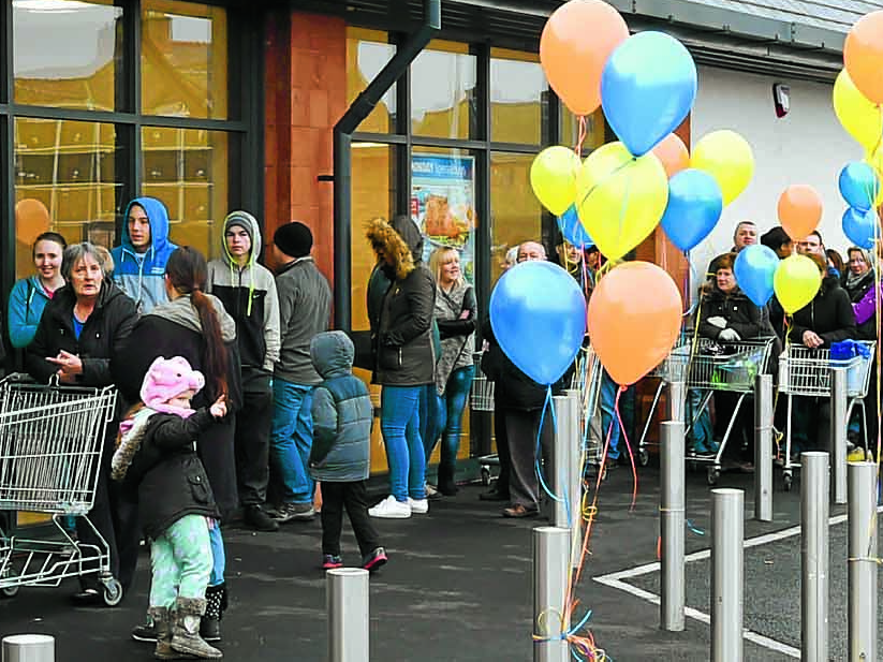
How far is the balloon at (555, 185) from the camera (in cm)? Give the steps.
Opposite edges: (555, 145), (555, 216)
Physical size: about 39.7 cm
Apparent size = 216 - 145 = 71 px
Focal length: about 1980 px
Depth = focal length * physical size / apparent size = 1980 * 39.7 / 71 = 1107.1 cm
